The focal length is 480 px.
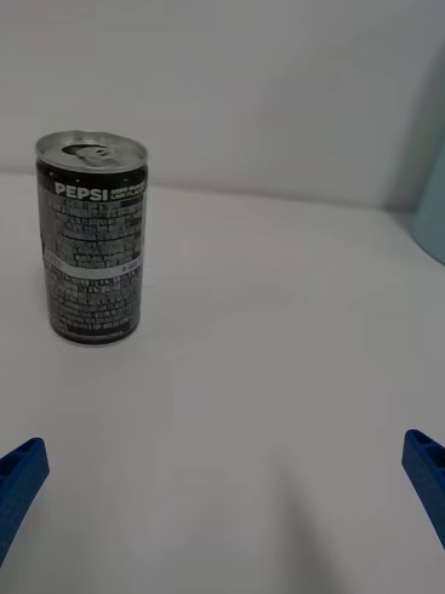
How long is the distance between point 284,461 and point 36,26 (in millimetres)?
383

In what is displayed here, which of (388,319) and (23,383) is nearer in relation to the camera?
(23,383)

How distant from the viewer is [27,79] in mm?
407

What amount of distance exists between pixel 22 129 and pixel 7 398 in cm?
29.9

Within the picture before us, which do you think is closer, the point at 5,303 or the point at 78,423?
the point at 78,423

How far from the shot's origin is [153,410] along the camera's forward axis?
0.728ft

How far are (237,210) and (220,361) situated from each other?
0.735 feet

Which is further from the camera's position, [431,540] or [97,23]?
[97,23]

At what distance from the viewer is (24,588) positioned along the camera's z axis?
0.143m

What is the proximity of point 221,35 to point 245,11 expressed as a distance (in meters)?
0.026

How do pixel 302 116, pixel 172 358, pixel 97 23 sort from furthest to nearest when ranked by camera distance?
pixel 302 116, pixel 97 23, pixel 172 358

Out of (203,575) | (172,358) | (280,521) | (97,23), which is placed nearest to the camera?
(203,575)

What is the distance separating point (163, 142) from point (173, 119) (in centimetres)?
2.3

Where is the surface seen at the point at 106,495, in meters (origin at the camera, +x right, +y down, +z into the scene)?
(-0.044, 0.075, 0.177)

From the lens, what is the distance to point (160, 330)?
282 mm

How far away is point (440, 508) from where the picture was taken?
0.363ft

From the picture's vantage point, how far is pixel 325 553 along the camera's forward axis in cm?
16.6

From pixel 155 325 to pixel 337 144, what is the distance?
286 mm

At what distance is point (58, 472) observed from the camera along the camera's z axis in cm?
18.4

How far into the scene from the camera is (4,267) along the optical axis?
0.321 meters

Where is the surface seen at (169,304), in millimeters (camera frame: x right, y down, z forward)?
(-34, 5, 307)

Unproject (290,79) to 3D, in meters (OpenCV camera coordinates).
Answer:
(0.060, -0.192, 0.426)

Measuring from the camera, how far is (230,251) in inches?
15.05
